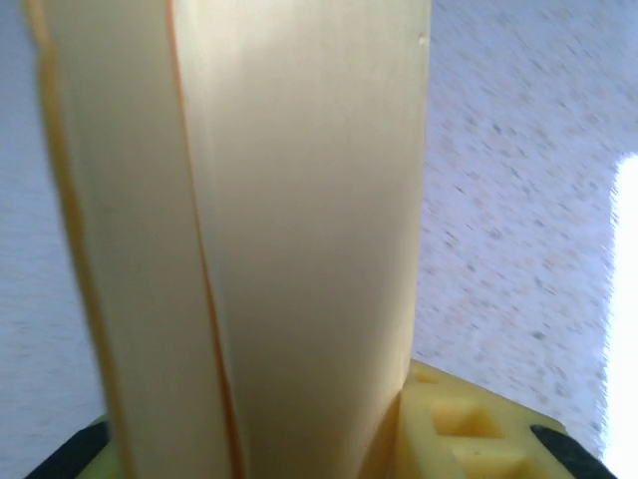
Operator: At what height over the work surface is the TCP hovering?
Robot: 0.143 m.
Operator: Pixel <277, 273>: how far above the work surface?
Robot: 0.183 m.
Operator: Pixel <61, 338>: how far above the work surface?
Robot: 0.000 m.
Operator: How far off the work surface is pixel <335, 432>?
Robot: 0.167 m.
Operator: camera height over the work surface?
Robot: 0.237 m.
